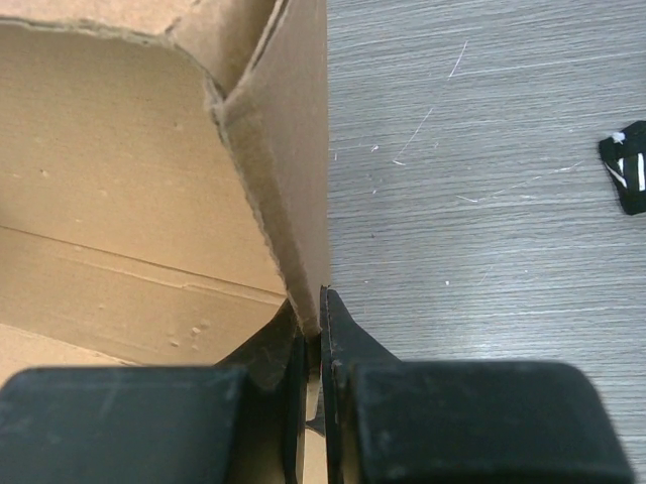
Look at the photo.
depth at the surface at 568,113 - 24 cm
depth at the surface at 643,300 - 22 cm
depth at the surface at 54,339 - 23 cm
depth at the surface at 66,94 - 14 cm
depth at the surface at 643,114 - 24 cm
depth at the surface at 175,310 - 23 cm
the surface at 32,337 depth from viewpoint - 24 cm
